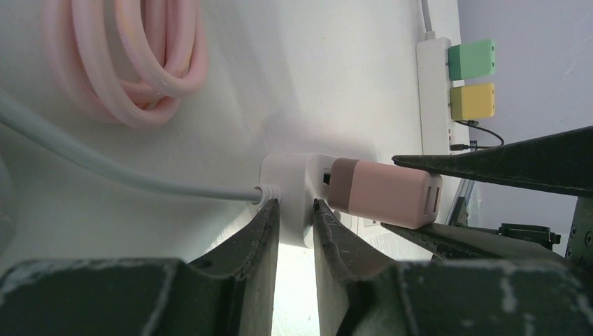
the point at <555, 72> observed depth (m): 0.559
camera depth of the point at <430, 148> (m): 0.379
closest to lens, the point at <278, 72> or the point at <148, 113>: point at <148, 113>
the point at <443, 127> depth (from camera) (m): 0.365
